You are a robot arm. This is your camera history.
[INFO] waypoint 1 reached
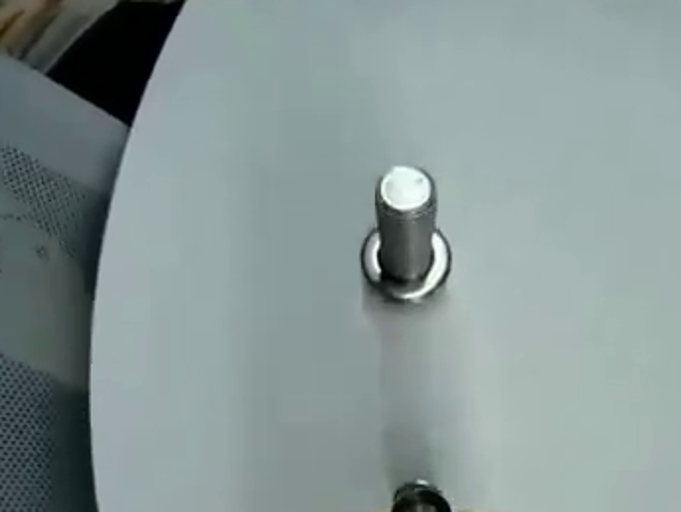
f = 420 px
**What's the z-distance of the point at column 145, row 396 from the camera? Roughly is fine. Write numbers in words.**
Eighteen centimetres.

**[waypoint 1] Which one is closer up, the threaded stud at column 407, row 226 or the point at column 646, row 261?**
The threaded stud at column 407, row 226.

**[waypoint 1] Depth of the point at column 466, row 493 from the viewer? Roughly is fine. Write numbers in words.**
Fourteen centimetres.

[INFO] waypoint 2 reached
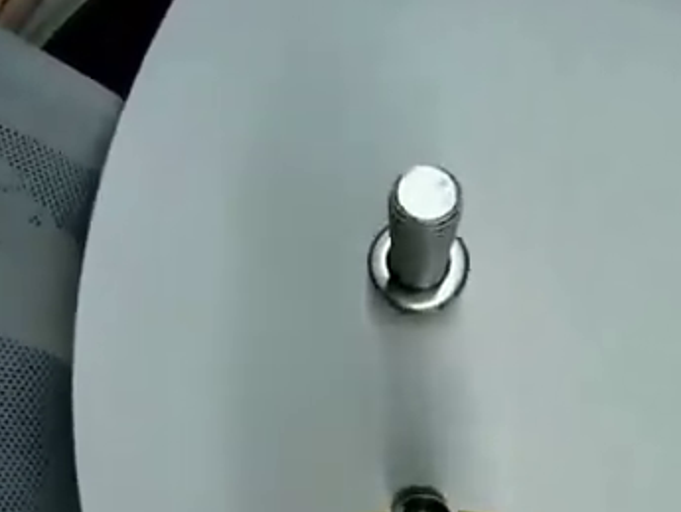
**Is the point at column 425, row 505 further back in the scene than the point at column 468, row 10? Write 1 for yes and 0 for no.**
0

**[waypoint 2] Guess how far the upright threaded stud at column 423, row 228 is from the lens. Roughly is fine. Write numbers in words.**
Eleven centimetres.

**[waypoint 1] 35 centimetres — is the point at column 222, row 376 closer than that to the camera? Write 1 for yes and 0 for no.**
1

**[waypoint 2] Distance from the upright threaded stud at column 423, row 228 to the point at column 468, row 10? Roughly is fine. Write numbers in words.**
Twenty-one centimetres.

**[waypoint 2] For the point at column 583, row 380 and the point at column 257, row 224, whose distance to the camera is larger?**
The point at column 257, row 224.

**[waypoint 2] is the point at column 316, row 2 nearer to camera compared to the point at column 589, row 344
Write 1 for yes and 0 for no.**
0

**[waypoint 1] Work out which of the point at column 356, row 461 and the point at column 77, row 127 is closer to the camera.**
The point at column 356, row 461.

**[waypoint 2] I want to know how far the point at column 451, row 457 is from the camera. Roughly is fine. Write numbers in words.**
Fourteen centimetres.

